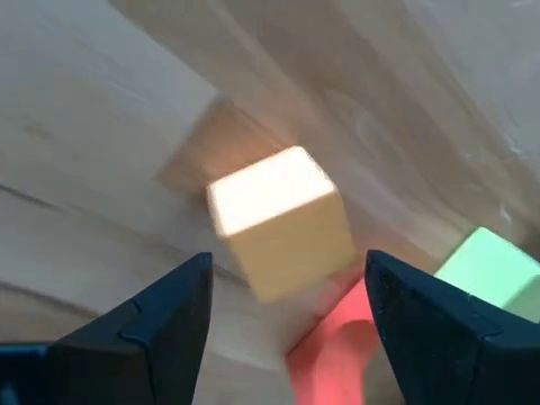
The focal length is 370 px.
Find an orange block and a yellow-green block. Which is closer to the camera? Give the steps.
Orange block: pixel (279, 239), depth ≈ 9.6 cm
Yellow-green block: pixel (501, 276), depth ≈ 14.4 cm
Compare the depths: 9.6 < 14.4
Answer: orange block
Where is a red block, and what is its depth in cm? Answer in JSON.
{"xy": [343, 344], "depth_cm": 15.9}
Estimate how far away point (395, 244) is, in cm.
15.3
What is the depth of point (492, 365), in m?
0.057
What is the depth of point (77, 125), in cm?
9.9
